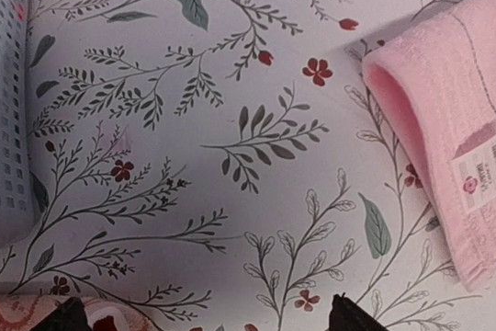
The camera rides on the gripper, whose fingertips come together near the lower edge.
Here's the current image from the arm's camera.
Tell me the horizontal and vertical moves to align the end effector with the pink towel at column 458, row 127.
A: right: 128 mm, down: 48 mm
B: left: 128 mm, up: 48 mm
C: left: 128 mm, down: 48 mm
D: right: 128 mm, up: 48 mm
D
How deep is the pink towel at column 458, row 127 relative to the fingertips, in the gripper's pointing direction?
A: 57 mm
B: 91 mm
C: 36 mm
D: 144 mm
A
